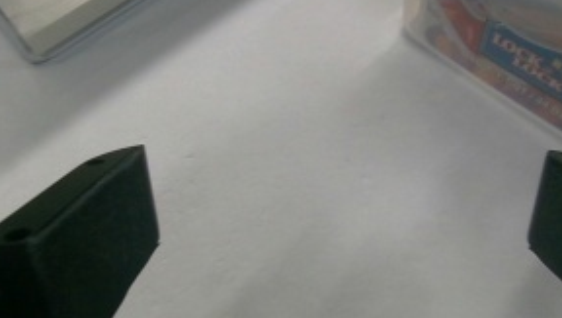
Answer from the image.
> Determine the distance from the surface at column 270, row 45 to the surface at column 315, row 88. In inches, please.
Approx. 1.3 in
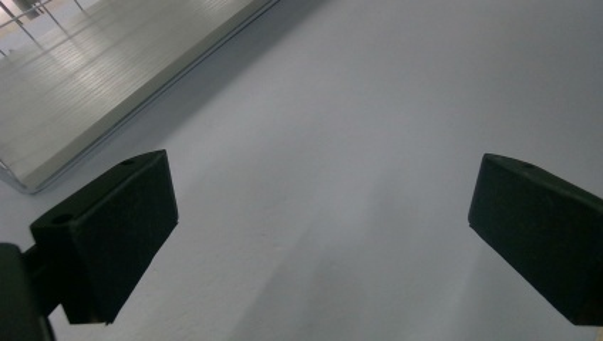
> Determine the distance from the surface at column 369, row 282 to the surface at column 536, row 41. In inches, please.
Approx. 8.1 in
